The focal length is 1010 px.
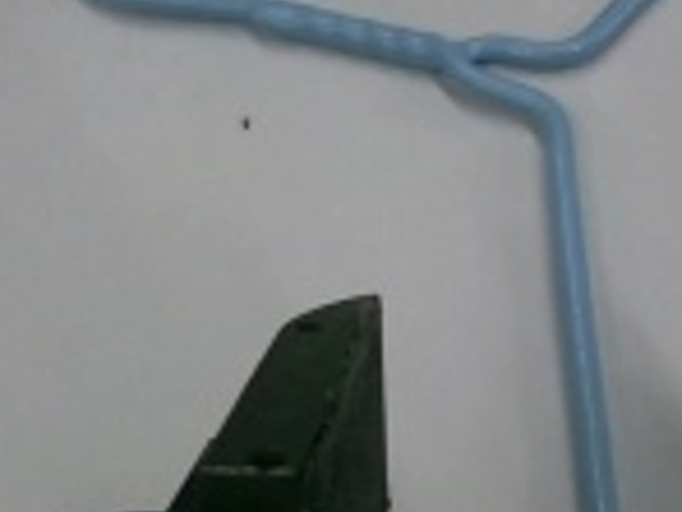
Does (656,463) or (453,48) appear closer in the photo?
(656,463)

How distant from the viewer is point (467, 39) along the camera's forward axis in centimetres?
16.0

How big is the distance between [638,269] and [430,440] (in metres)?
0.038

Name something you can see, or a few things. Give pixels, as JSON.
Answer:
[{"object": "light-blue wire coat hanger", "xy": [578, 431]}]

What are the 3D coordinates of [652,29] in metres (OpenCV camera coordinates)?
(0.050, -0.036, 0.155)

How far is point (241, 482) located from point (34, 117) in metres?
0.113

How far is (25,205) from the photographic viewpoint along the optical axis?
164 mm

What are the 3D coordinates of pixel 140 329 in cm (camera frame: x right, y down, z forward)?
(-2.8, 1.1, 15.0)

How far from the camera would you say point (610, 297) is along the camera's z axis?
0.137 m

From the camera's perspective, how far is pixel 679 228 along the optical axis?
0.139m

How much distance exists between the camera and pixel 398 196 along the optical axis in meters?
0.151

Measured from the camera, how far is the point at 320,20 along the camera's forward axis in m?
0.167

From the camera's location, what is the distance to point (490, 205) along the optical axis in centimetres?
14.7

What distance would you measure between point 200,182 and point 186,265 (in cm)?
1.4

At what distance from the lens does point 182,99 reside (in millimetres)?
167

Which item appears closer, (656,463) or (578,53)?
(656,463)

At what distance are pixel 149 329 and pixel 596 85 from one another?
76mm
